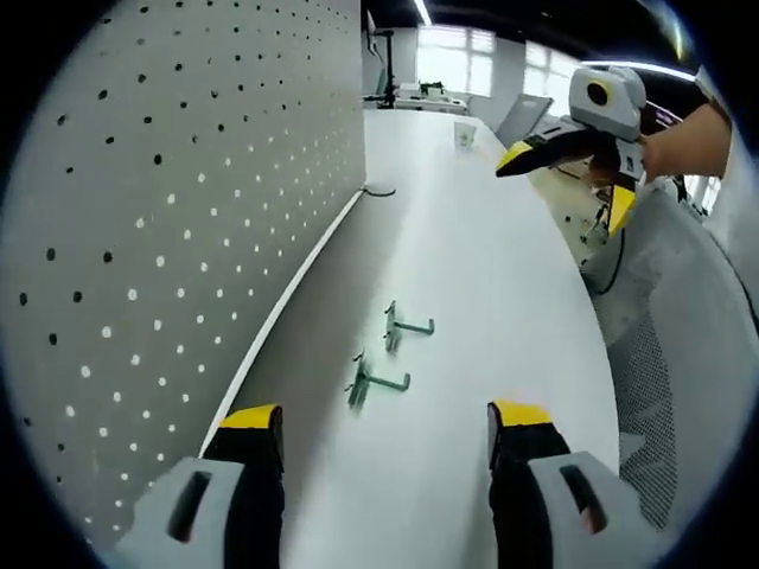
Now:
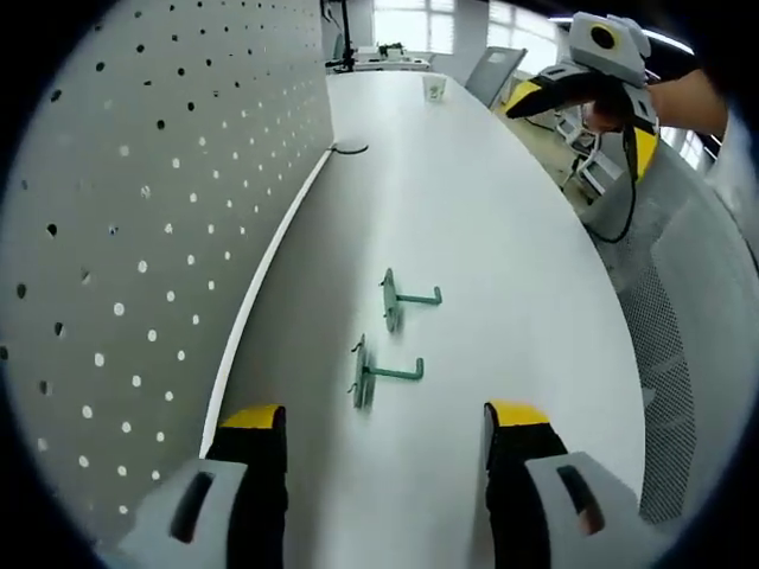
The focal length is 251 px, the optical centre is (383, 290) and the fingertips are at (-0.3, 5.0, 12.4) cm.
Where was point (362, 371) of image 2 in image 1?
[358, 376]
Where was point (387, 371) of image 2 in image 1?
[379, 380]
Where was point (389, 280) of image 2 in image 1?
[392, 310]
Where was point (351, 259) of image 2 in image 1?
[365, 289]
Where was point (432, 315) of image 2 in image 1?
[425, 342]
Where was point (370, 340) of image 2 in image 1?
[369, 354]
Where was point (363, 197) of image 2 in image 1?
[384, 238]
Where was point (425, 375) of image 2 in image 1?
[410, 387]
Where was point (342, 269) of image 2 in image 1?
[355, 298]
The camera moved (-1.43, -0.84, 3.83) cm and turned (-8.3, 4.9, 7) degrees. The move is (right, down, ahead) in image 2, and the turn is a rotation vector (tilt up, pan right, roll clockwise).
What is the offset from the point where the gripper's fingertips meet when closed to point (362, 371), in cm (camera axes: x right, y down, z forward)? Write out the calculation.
Match in image 1: (358, 376)
Lens distortion: small
Without the rotation = (358, 376) rotated by (8.3, -4.9, -7) degrees = (346, 341)
Shift in y = 341 − 371 = -30 px
Pixels from centre = 341 − 290 = 51 px
Depth = (focal length × move down − pixels from centre × move ahead) / shift = (251 × (-0.84) − 51 × 3.83) / (-30) = (-210.84 − 195.33) / (-30) = -406.17 / (-30) = 13.5 cm
Right of the camera ≈ -1.2 cm
Down from the camera ≈ 4.5 cm
From the fingertips = (right, down, depth) − fingertips = (-1.2, 4.5, 13.5) − (-0.3, 5.0, 12.4) = (-0.9, -0.5, 1.1) cm
Between the fingers? maybe
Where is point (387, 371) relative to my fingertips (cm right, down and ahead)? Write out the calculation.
Match in image 1: (379, 380)
Lens distortion: small
Without the rotation = (379, 380) rotated by (8.3, -4.9, -7) degrees = (367, 342)
Shift in y = 342 − 371 = -29 px
Pixels from centre = 342 − 290 = 52 px
Depth = (focal length × move down − pixels from centre × move ahead) / shift = (251 × (-0.84) − 52 × 3.83) / (-29) = (-210.84 − 199.16) / (-29) = -410 / (-29) = 14.1 cm
Right of the camera ≈ 0.2 cm
Down from the camera ≈ 4.7 cm
From the fingertips = (right, down, depth) − fingertips = (0.2, 4.7, 14.1) − (-0.3, 5.0, 12.4) = (0.5, -0.3, 1.7) cm
Between the fingers? no
